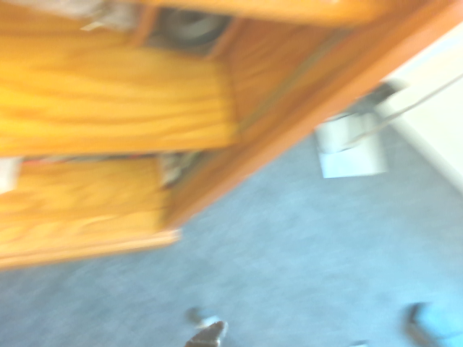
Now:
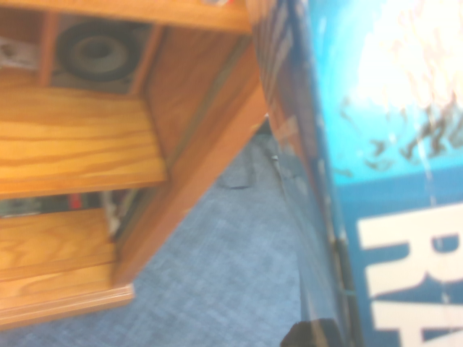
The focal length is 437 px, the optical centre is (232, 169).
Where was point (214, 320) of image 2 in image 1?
[249, 265]
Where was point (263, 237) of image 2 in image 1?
[297, 193]
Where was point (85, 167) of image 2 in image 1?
[163, 131]
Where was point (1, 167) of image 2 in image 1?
[94, 128]
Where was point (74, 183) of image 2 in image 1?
[153, 146]
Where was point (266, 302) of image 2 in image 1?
[296, 253]
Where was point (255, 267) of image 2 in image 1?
[288, 220]
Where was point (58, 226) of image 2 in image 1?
[119, 173]
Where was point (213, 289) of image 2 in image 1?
[249, 238]
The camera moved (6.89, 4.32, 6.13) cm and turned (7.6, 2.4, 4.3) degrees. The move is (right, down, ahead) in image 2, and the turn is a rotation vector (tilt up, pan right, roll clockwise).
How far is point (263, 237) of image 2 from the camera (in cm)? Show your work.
In image 1: (297, 193)
Lens distortion: small
Corrected for the turn = (297, 193) rotated by (-7.6, -2.4, -4.3) degrees = (283, 247)
Disparity in x = 283 − 263 = 20 px
Pixels from centre = 283 − 232 = 51 px
Depth = (focal length × move right − pixels from centre × move ahead) ÷ disparity = (437 × 6.89 − 51 × 6.13) ÷ 20 = (3010.93 − 312.63) ÷ 20 = 2698.3 ÷ 20 = 134.9 cm
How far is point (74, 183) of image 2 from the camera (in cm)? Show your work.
In image 1: (153, 146)
Lens distortion: small
Corrected for the turn = (153, 146) rotated by (-7.6, -2.4, -4.3) degrees = (134, 211)
Disparity in x = 134 − 74 = 60 px
Pixels from centre = 134 − 232 = -98 px
Depth = (focal length × move right − pixels from centre × move ahead) ÷ disparity = (437 × 6.89 − (-98) × 6.13) ÷ 60 = (3010.93 − (-600.74)) ÷ 60 = 3611.67 ÷ 60 = 60.2 cm
